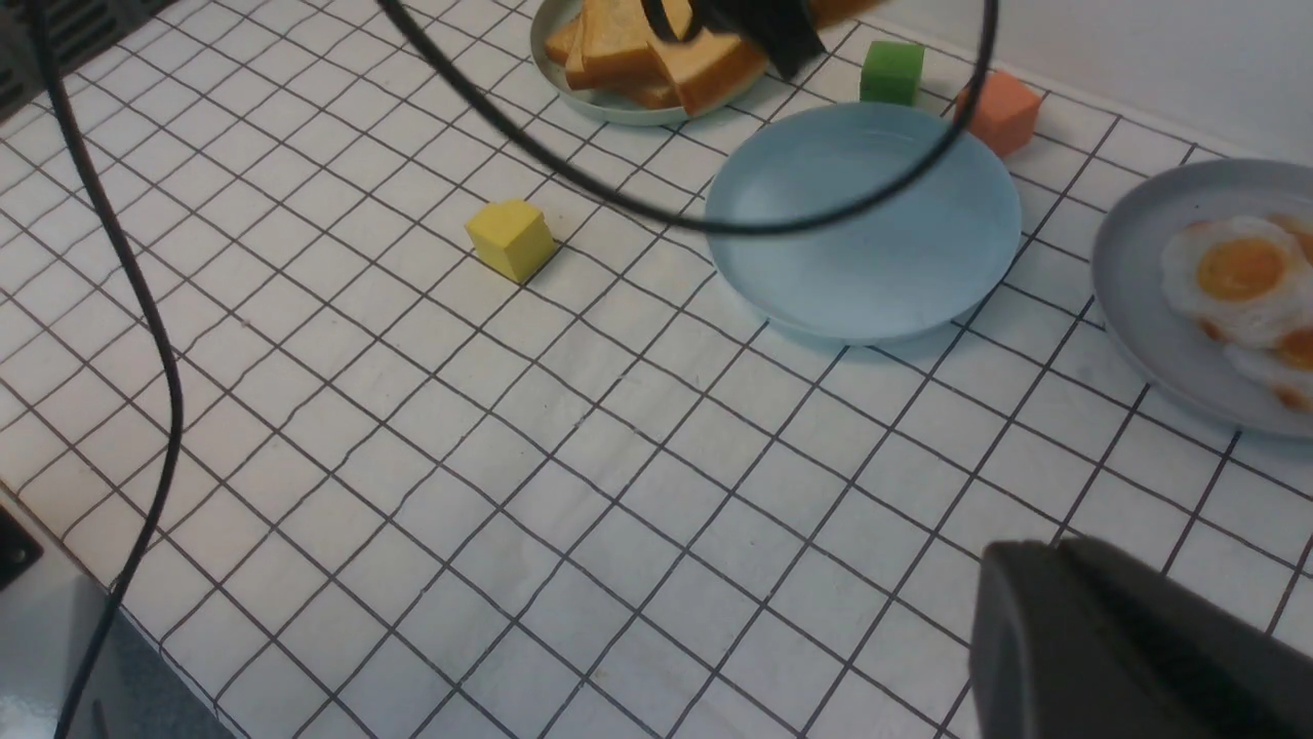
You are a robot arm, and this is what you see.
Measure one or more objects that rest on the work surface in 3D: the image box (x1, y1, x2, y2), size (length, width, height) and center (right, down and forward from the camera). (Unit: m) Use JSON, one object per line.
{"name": "yellow block", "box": [466, 200, 556, 284], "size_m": [0.039, 0.036, 0.038], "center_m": [-0.090, -0.079, 0.589]}

